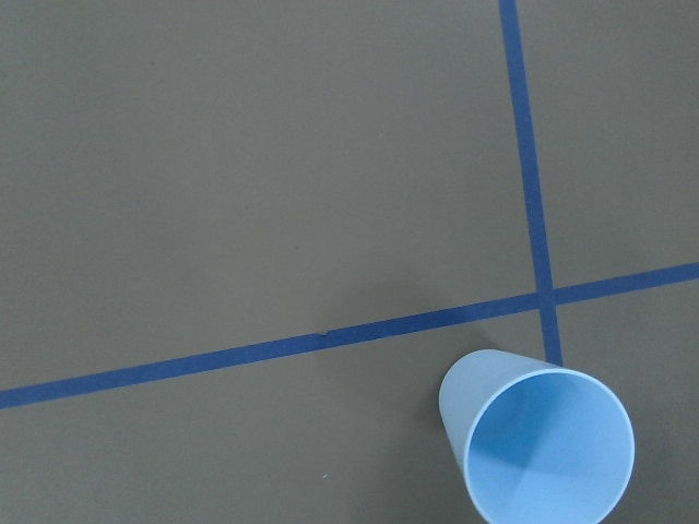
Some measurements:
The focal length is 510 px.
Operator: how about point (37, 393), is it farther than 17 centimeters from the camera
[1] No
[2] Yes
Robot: 2
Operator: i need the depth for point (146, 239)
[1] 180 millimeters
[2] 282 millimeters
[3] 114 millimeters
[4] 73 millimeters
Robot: 2
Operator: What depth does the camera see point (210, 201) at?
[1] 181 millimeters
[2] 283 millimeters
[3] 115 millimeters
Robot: 2
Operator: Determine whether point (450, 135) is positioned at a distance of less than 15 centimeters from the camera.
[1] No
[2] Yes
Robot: 1
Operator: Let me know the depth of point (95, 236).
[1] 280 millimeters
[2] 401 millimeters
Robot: 1
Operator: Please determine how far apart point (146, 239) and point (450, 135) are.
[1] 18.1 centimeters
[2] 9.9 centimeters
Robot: 1
